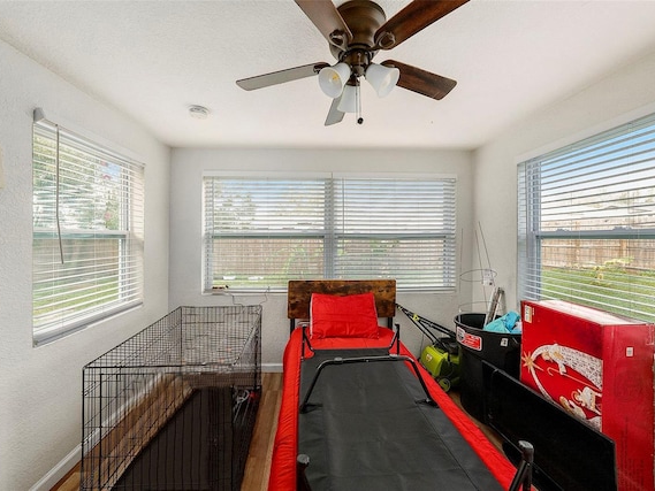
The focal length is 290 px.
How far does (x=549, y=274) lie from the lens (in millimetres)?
2160

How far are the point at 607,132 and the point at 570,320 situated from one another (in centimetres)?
116

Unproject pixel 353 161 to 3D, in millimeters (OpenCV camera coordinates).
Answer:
(291, -915, 3122)

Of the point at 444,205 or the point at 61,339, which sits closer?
the point at 61,339

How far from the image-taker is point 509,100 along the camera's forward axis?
1998 mm

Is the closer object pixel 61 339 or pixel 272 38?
pixel 272 38

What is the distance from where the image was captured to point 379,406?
160cm

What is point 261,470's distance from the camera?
70.0 inches

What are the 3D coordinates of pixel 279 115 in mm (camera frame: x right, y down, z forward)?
(-380, -1027, 2275)

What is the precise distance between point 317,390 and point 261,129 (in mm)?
2143

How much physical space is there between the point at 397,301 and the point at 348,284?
0.62 meters

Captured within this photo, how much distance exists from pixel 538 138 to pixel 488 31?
48.4 inches

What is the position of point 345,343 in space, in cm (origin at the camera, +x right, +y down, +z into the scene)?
(16, 86, 252)

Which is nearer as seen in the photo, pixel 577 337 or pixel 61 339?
pixel 577 337

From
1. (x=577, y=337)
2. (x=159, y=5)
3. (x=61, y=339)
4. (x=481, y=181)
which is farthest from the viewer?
(x=481, y=181)

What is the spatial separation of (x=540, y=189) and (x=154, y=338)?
11.7 ft

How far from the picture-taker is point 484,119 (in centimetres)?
231

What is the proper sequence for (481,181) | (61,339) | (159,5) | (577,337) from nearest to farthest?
(159,5) < (577,337) < (61,339) < (481,181)

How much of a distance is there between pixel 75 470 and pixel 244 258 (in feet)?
6.40

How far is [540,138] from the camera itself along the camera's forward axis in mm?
2175

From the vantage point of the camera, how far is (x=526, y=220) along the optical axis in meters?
2.37

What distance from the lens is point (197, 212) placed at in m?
3.10

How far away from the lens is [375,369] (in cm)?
202
